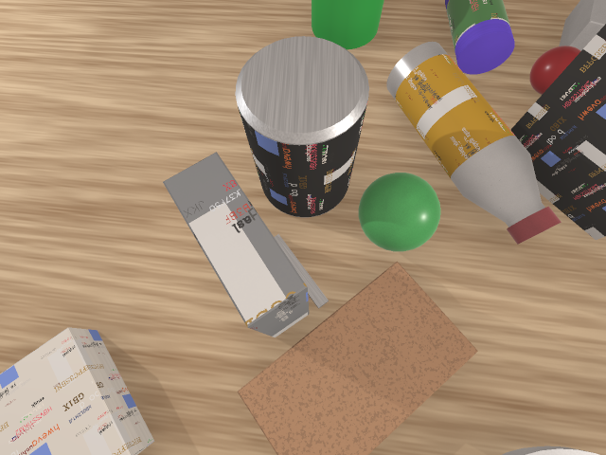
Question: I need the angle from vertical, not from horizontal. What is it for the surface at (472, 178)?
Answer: 23°.

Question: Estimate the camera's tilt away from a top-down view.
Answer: 20°.

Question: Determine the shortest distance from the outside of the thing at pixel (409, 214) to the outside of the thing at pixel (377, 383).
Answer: 7 mm.

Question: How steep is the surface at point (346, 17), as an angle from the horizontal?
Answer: 90°.

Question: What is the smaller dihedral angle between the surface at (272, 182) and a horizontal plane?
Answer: 90°.

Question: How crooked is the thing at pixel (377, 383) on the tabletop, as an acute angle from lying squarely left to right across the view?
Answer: 38°.

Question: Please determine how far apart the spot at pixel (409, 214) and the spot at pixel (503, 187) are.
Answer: 75 mm.

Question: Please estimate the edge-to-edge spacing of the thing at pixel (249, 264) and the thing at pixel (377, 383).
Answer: 11 mm.

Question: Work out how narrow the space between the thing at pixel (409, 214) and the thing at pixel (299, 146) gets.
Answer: 15 mm.

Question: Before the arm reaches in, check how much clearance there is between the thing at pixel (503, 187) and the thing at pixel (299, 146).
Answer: 60 mm.

